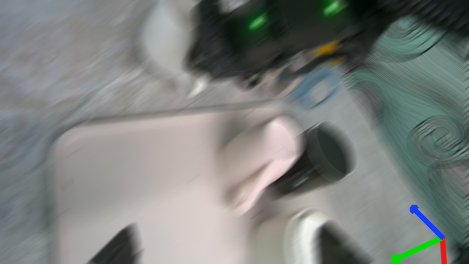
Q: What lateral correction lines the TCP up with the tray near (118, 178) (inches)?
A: 4.9 inches to the left, roughly.
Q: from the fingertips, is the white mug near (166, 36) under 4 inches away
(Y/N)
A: N
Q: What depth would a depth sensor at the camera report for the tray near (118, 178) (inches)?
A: Looks like 10.4 inches.
